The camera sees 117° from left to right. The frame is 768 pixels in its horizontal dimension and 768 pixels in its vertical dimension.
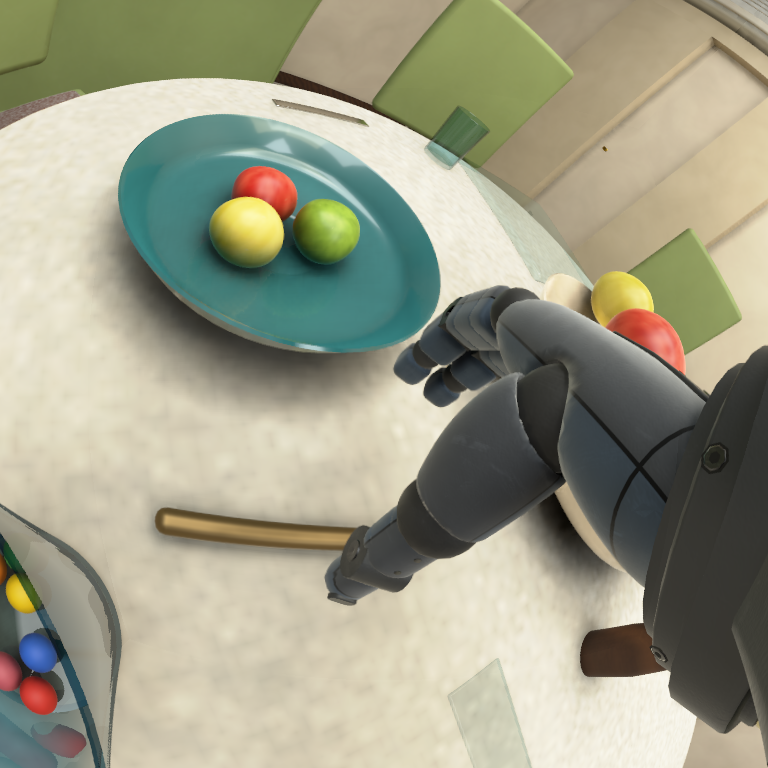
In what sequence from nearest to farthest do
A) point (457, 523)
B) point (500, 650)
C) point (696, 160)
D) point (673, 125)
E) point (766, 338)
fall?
point (457, 523) < point (500, 650) < point (766, 338) < point (696, 160) < point (673, 125)

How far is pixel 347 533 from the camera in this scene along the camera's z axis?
0.648ft

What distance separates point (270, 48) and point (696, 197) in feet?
6.40

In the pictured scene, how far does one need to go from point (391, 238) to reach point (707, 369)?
6.045 feet

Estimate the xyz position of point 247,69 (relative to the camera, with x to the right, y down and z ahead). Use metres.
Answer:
(-0.482, -1.111, 0.945)

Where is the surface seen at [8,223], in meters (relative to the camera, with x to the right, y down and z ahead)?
(-0.262, -0.112, 0.151)

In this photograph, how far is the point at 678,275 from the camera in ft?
3.41

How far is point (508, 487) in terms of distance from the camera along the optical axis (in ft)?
0.23

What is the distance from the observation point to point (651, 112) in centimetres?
134.1

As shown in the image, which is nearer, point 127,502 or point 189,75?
point 127,502

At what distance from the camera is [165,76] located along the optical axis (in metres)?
0.84

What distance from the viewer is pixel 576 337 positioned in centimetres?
7.1

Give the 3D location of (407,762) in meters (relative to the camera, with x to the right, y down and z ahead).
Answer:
(0.015, 0.235, 0.149)

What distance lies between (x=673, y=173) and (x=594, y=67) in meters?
0.91

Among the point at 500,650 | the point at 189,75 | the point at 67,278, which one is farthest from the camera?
the point at 189,75

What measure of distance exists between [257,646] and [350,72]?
3261mm

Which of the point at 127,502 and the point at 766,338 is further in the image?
the point at 766,338

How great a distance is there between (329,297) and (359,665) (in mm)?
248

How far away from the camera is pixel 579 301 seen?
1.492 ft

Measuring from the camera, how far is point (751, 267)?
1105 mm

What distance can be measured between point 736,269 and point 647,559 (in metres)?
2.06

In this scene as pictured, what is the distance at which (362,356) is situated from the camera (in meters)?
0.28

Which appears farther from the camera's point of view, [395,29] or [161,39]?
[395,29]
